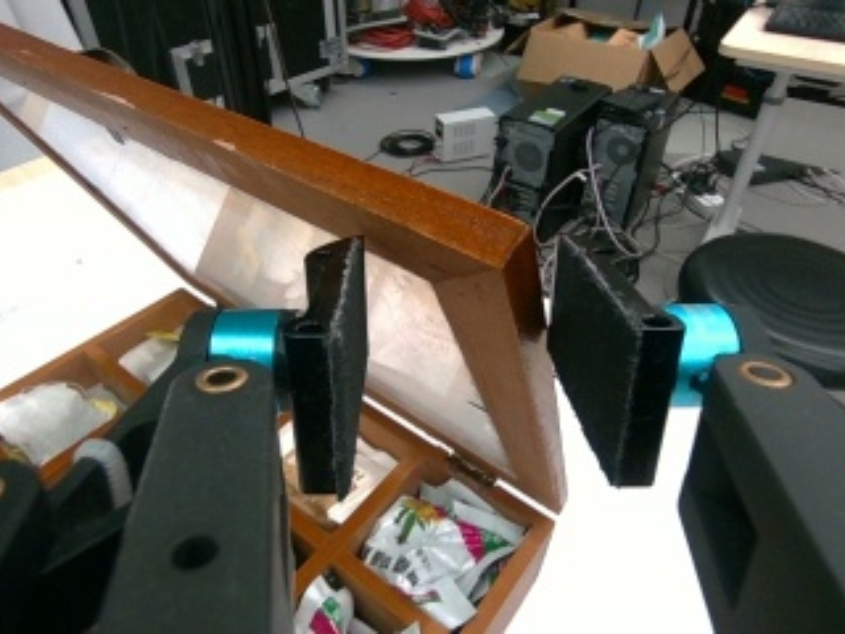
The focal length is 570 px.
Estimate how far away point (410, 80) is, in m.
2.755
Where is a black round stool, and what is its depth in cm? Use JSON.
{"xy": [833, 310], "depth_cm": 76.7}
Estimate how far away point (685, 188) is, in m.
1.886
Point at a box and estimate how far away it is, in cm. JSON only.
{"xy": [563, 48], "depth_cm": 233.3}
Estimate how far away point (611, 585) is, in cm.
27.0
